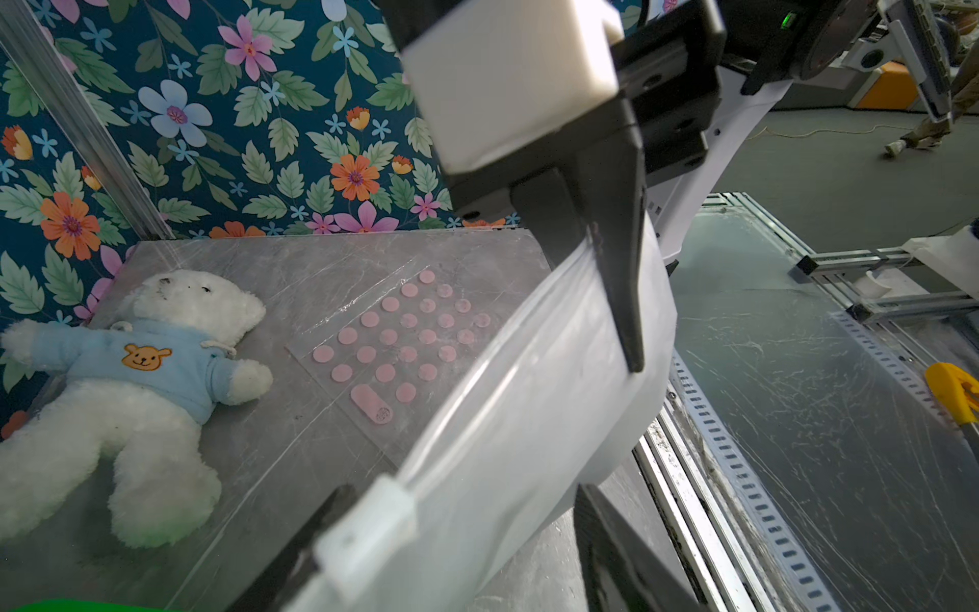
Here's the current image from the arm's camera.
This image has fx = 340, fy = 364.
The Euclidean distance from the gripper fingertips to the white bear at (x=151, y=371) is 16.4 in.
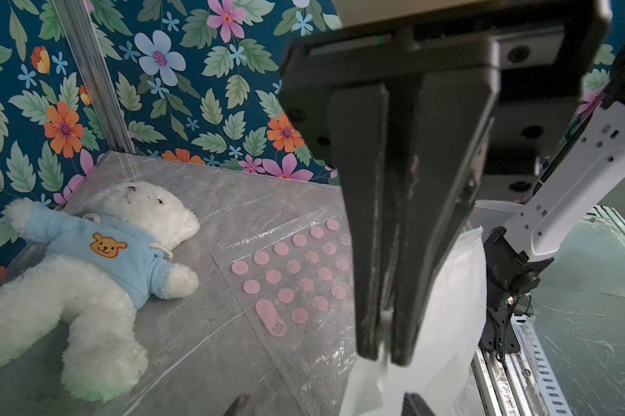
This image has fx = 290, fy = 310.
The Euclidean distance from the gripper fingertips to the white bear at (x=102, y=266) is 15.5 in.
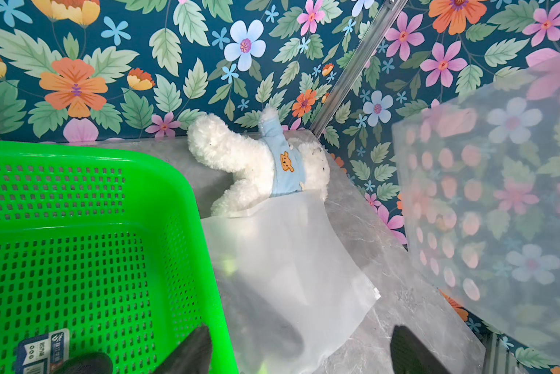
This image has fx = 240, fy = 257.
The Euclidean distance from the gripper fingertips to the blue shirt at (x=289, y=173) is 15.1 in.
